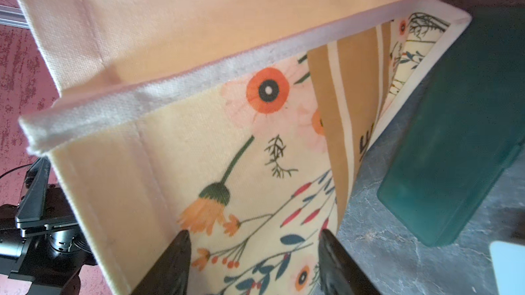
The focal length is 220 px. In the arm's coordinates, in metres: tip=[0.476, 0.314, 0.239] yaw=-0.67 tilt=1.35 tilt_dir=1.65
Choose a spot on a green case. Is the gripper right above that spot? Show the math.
Green case: at (488, 129)
Going straight down, the gripper lands at: (251, 245)
Offset right in the picture ≈ 0.001 m
Offset up in the picture ≈ 0.067 m
Picture right, in the arm's axes = (cos(yaw), sin(yaw)) = (cos(-0.67), sin(-0.67)) = (0.784, -0.621)
Picture up, in the arm's axes = (-sin(yaw), cos(yaw)) = (0.621, 0.784)
Move = offset right × picture right + offset up × picture up = 0.001 × (0.784, -0.621) + 0.067 × (0.621, 0.784) = (0.042, 0.052) m
Goal = tip + move = (0.476, 0.314) + (0.042, 0.052) = (0.518, 0.366) m
Length of the move = √(0.042² + 0.052²) = 0.067 m
Lined up (within 0.02 m)? 0.067 ≥ 0.02, so no
